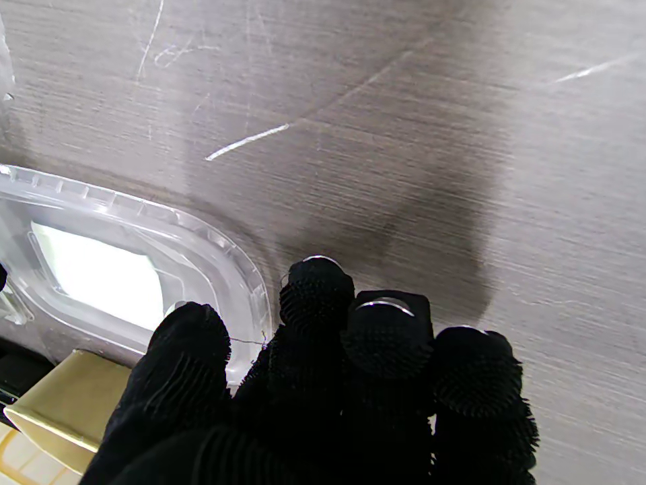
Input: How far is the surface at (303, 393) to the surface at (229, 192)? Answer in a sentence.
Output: The segment joining the surface at (303, 393) and the surface at (229, 192) has a length of 2.9in.
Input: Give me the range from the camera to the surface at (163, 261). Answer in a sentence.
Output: The depth of the surface at (163, 261) is 6.4in.
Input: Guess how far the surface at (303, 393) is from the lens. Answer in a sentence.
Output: The camera is separated from the surface at (303, 393) by 3.8in.
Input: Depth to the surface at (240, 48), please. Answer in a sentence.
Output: From where the picture was taken, the surface at (240, 48) is about 3.9in away.
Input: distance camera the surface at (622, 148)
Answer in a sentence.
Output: The surface at (622, 148) is at a depth of 3.5in.
